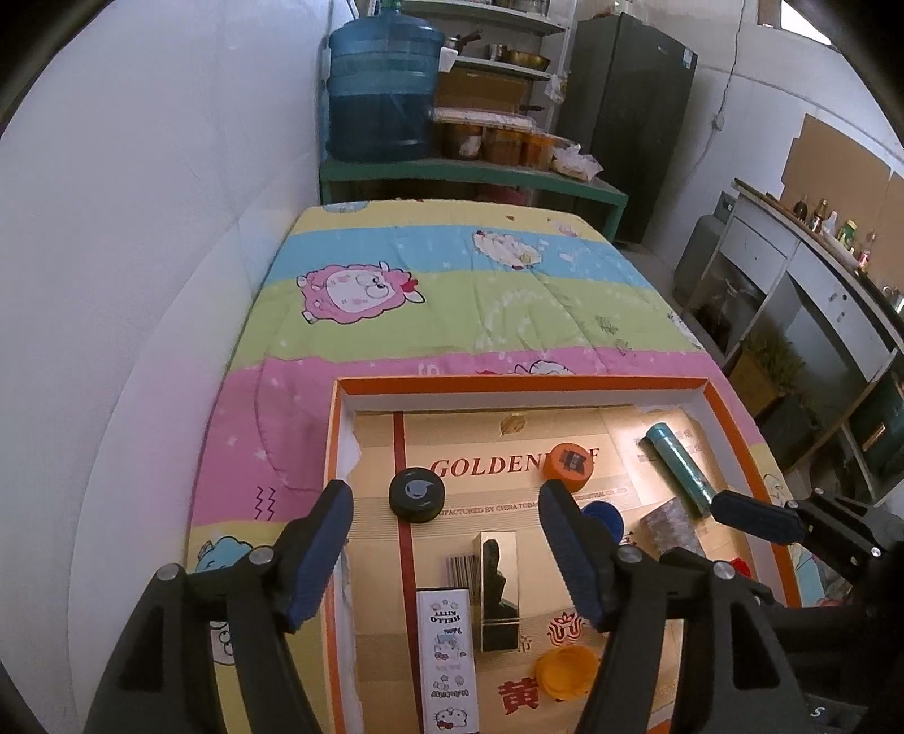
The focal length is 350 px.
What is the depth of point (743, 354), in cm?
94.2
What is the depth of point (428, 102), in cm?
60.9
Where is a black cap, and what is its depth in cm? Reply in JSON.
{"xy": [415, 494], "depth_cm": 17.4}
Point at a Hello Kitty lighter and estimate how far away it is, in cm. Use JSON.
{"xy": [449, 655], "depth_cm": 12.3}
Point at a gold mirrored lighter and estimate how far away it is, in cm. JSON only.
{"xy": [497, 587], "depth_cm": 14.0}
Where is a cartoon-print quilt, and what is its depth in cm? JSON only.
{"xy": [480, 293], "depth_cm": 33.0}
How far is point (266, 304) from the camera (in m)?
0.296
